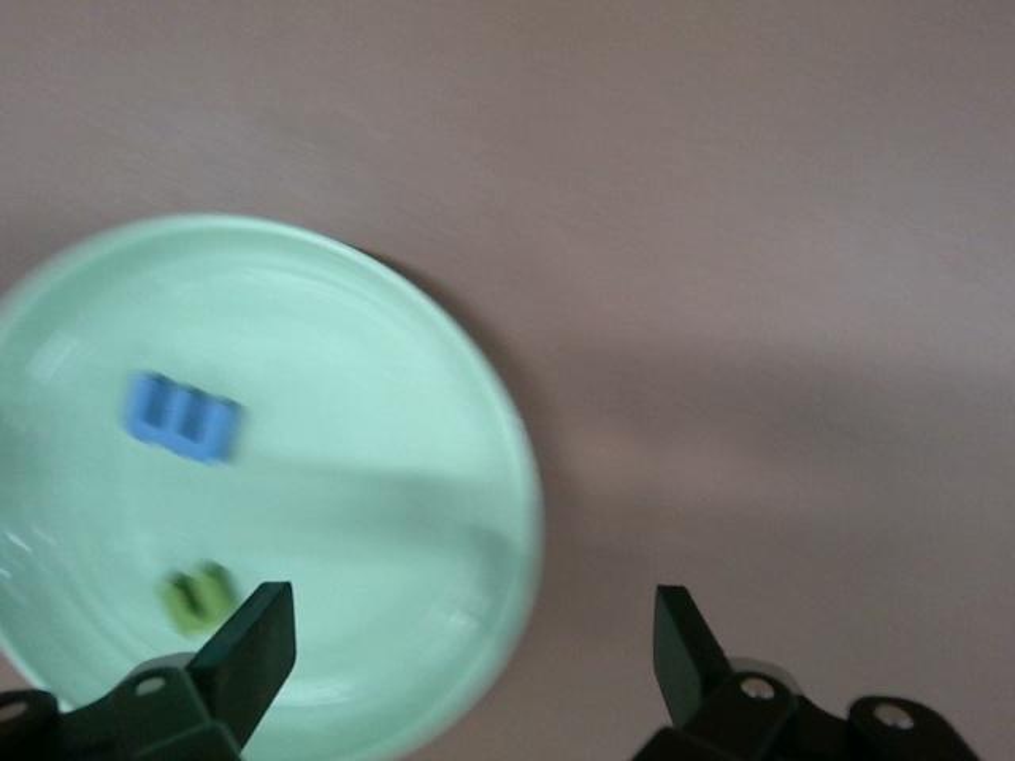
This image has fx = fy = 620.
Q: Longest side of the blue m-like letter seen at [181, 416] — how long? (Unit: centimetres) No need to be exact.
A: 4 cm
Q: Distance of the small green letter seen at [199, 600] relative to the green plate seen at [476, 413]? (Unit: centimetres) No need to be exact.
A: 13 cm
Q: Could a parallel gripper set to 4.1 cm close around the blue m-like letter seen at [181, 416]?
A: Yes
Q: how far away is the small green letter seen at [199, 600] from the camera in this shot
(Unit: centimetres) No need to be exact.
A: 23 cm
